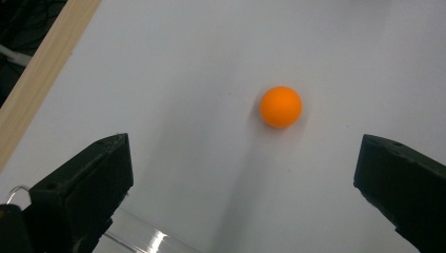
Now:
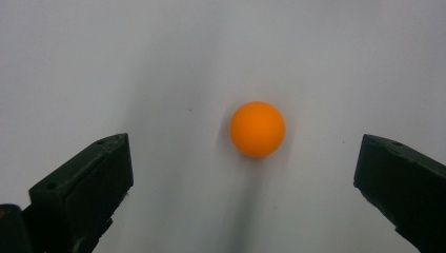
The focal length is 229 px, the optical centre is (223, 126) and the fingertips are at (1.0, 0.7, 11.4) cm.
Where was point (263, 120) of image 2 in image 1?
[285, 99]
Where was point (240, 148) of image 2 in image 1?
[266, 119]
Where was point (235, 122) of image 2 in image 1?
[264, 101]
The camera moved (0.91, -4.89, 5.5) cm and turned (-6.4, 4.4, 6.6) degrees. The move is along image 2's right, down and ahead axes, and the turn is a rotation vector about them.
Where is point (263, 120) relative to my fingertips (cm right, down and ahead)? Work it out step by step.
In image 1: (285, 99)
Lens distortion: small
With the camera's turn undone = (285, 99) rotated by (6.4, -4.4, -6.6) degrees = (263, 67)
Shift in y = 67 - 120 = -53 px
Pixels from centre = 67 - 126 = -59 px
Depth = (focal length × move down - pixels from centre × move ahead) / shift = (229 × (-4.89) - (-59) × 5.5) / (-53) = (-1119.81 - (-324.5)) / (-53) = -795.31 / (-53) = 15.0 cm
Right of the camera = (x - centre x) × depth / focal length = (263 - 223) × 15.0 / 229 = 2.6 cm
Down from the camera = (y - centre y) × depth / focal length = (120 - 126) × 15.0 / 229 = -0.4 cm
Offset = (right, down, depth) - fingertips = (2.6, -0.4, 15.0) - (1.0, 0.7, 11.4) = (1.6, -1.1, 3.6) cm
Between the fingers? no
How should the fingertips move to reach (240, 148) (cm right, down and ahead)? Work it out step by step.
In image 1: (266, 119)
Lens distortion: small
With the camera's turn undone = (266, 119) rotated by (6.4, -4.4, -6.6) degrees = (246, 90)
Shift in y = 90 - 148 = -58 px
Pixels from centre = 90 - 126 = -36 px
Depth = (focal length × move down - pixels from centre × move ahead) / shift = (229 × (-4.89) - (-36) × 5.5) / (-58) = (-1119.81 - (-198)) / (-58) = -921.81 / (-58) = 15.9 cm
Right of the camera = (x - centre x) × depth / focal length = (240 - 223) × 15.9 / 229 = 1.2 cm
Down from the camera = (y - centre y) × depth / focal length = (148 - 126) × 15.9 / 229 = 1.5 cm
Offset = (right, down, depth) - fingertips = (1.2, 1.5, 15.9) - (1.0, 0.7, 11.4) = (0.2, 0.8, 4.5) cm
Between the fingers? no
